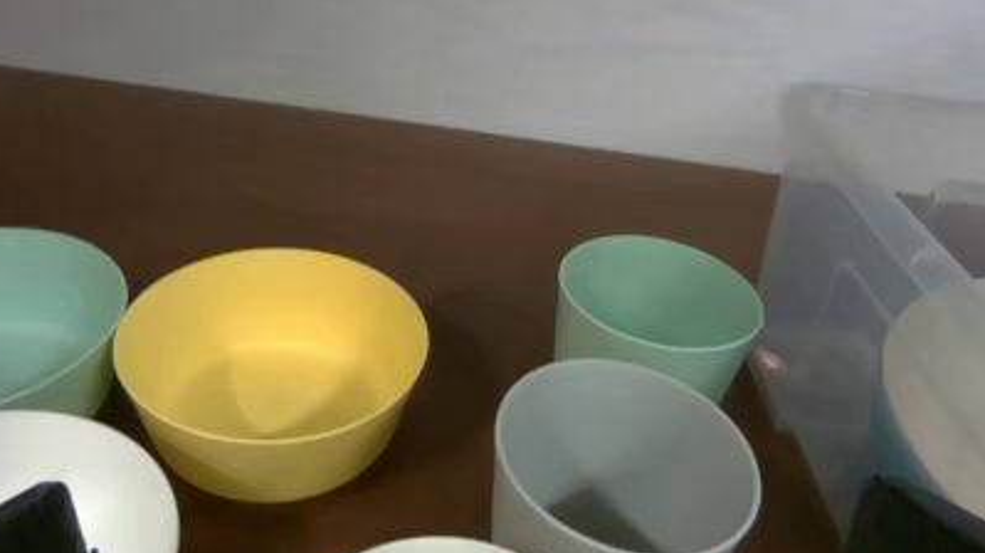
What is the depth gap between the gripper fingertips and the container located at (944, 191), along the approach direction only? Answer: Around 0.289 meters
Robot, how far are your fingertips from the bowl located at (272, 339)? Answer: Around 0.290 meters
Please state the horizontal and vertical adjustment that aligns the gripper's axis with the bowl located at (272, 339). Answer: Left by 0.094 meters; down by 0.132 meters
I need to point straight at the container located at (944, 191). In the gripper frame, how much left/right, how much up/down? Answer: Right by 0.228 meters; down by 0.078 meters
